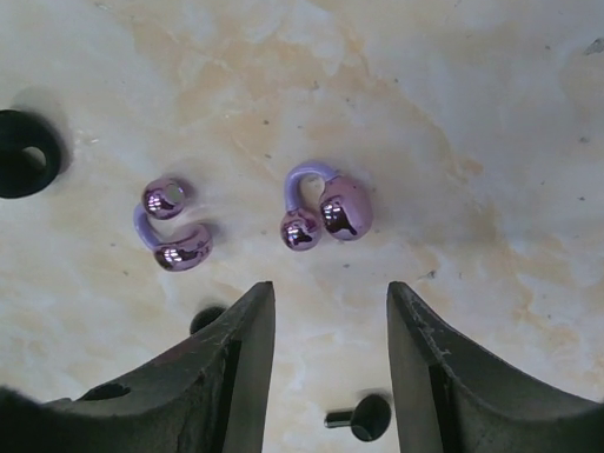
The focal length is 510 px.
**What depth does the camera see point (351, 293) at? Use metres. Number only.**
0.179

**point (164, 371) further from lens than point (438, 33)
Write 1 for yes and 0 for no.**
0

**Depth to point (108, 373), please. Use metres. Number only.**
0.226

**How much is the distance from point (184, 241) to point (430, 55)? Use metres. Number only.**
0.090

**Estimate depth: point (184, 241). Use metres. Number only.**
0.160

